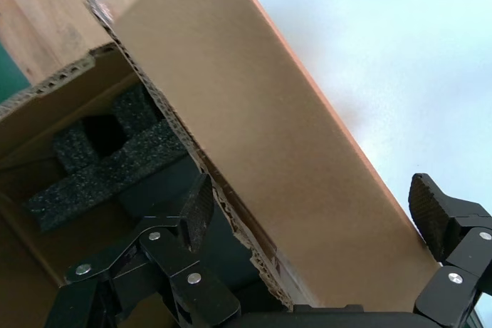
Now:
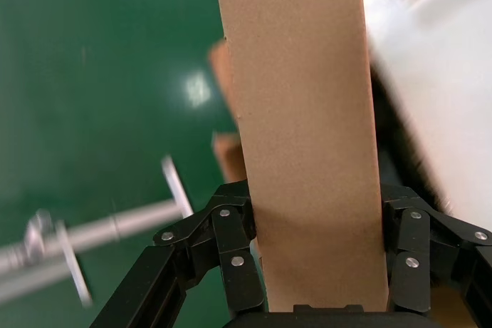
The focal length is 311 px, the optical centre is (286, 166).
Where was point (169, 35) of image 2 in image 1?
out of view
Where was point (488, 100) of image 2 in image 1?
[377, 92]
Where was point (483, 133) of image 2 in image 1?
[374, 141]
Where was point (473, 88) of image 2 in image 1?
[355, 75]
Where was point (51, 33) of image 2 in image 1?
out of view
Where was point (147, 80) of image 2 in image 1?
out of view
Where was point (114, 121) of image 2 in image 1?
out of view
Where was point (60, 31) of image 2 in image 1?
out of view
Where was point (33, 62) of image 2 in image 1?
out of view
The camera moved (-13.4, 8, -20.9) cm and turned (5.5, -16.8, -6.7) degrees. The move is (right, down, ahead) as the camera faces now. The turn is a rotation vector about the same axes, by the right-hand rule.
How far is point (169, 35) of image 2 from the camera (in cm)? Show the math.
In image 1: out of view, so can't triangulate
Depth ≈ 87.7 cm
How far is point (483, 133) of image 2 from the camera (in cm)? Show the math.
In image 1: (374, 141)
Lens distortion: small
Corrected for the turn = (374, 141) rotated by (-5.5, 16.8, 6.7) degrees = (485, 187)
Parallax in y = 187 - 133 = 54 px
Pixels from centre = 187 - 166 = 21 px
Depth = (focal length * move down - pixels from centre * move ahead) / parallax = (311 * 8 - 21 * (-20.9)) / 54 = (2488 - (-438.9)) / 54 = 2926.9 / 54 = 54.2 cm
